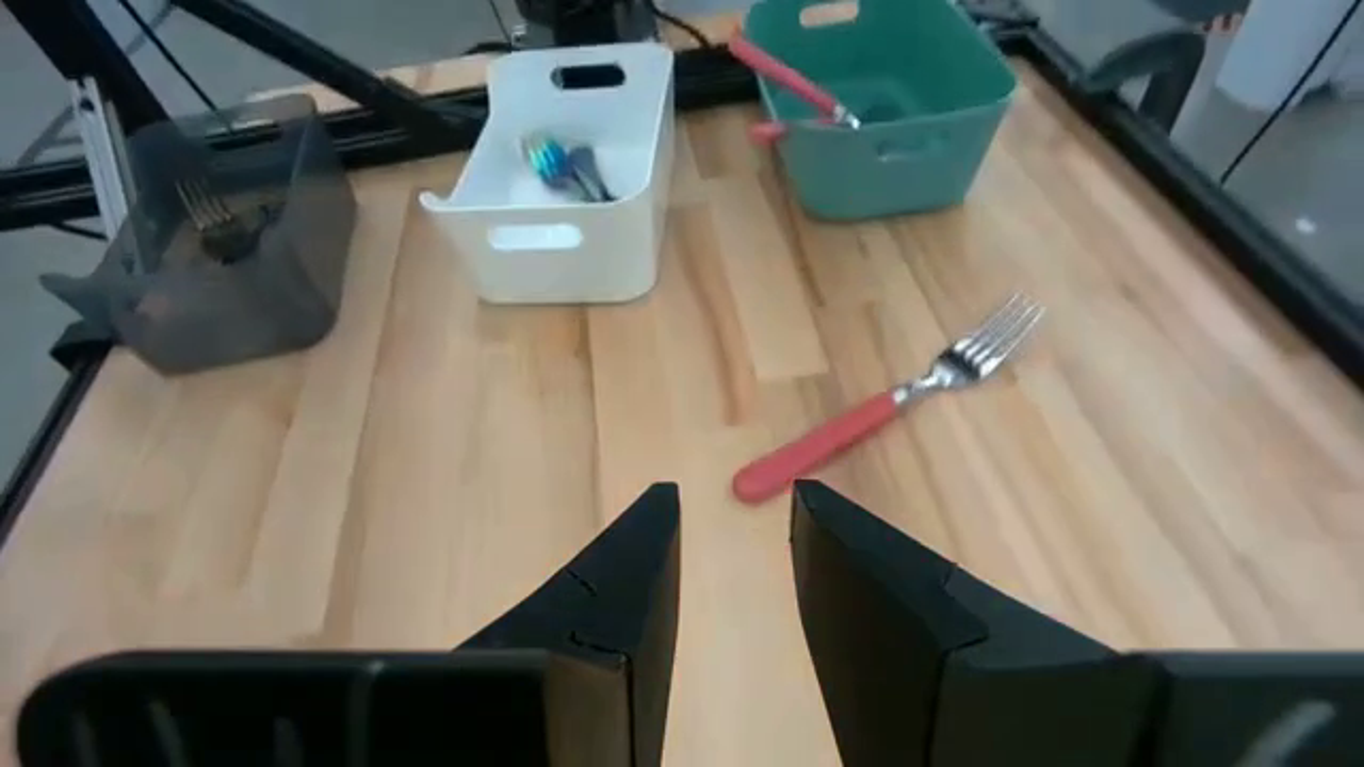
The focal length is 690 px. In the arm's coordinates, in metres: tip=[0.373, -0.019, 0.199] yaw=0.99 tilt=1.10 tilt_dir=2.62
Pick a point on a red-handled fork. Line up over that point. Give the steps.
Red-handled fork: at (885, 405)
Spot straight below the gripper: below the image
Offset right in the image ≈ 0.078 m
Offset up in the image ≈ 0.179 m
Image right, in the arm's axes = (cos(yaw), sin(yaw)) = (cos(0.99), sin(0.99)) = (0.549, 0.836)
Image up, in the arm's axes = (-sin(yaw), cos(yaw)) = (-0.836, 0.549)
Move = offset right × image right + offset up × image up = 0.078 × (0.549, 0.836) + 0.179 × (-0.836, 0.549) = (-0.107, 0.163) m
New position = tip + move = (0.373, -0.019) + (-0.107, 0.163) = (0.266, 0.144) m
Distance to move = √((-0.107)² + 0.163²) = 0.195 m
Lined up before moving (within 0.02 m)? 0.195 ≥ 0.02, so no
